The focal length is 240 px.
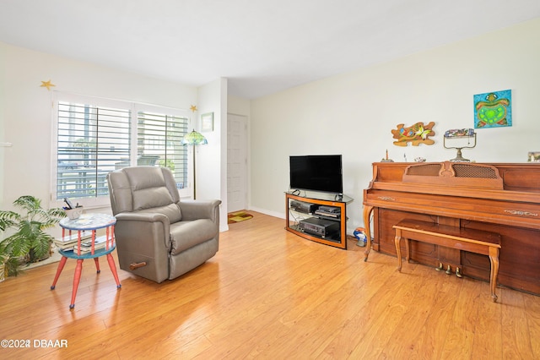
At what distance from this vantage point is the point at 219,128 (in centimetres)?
388

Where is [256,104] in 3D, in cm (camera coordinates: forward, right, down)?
(526, -29, -165)

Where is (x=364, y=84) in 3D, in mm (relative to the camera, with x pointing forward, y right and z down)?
(3502, 1366, -1378)

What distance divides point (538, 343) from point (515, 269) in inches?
32.8

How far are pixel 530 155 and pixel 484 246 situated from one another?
94 cm

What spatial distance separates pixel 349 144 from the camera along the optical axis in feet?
12.1

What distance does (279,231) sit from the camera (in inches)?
155

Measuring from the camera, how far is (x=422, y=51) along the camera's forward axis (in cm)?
295

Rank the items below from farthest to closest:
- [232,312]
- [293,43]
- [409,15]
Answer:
[293,43], [409,15], [232,312]

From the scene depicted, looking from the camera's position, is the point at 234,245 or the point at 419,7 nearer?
the point at 419,7

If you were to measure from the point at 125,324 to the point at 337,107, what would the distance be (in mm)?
3681

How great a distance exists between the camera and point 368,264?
2.69 metres

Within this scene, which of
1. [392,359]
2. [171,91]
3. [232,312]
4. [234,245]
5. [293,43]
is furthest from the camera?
[171,91]

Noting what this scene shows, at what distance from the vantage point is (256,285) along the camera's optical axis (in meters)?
2.24

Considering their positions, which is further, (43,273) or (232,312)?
(43,273)

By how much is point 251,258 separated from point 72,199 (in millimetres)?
2491

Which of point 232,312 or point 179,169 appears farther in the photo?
point 179,169

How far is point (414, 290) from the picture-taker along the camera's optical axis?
214cm

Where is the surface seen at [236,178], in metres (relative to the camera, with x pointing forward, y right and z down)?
(5.38, -0.74, -0.03)

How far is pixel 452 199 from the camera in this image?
228 cm

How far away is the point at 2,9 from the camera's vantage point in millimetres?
2154

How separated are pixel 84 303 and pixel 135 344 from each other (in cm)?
78

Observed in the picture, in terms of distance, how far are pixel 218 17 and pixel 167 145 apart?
2.37 metres
